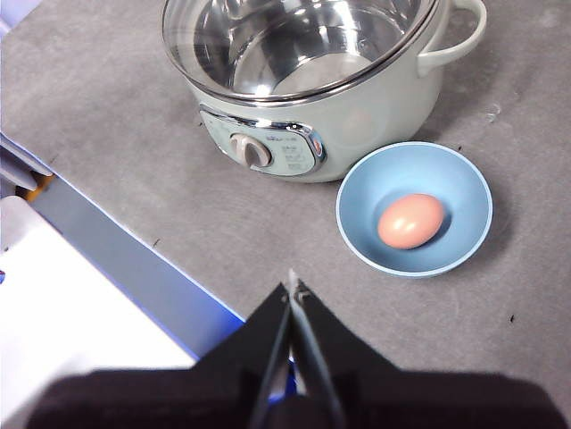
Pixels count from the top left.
How far from the camera would you say point column 111, row 320 is? Use centimetres. Roughly is fine. Say it as you would aloud.
Answer:
forty-two centimetres
Looking at this photo, what's the depth of point column 212, row 64? Use centimetres. Roughly is fine. Say it as you would aloud.
Answer:
thirty-eight centimetres
Need to know the nearer one: point column 238, row 102 or point column 409, row 397.
Answer:
point column 409, row 397
Depth reading at point column 248, row 237? Use centimetres. Roughly is fine. Say it as you would aloud.
Answer:
forty-one centimetres
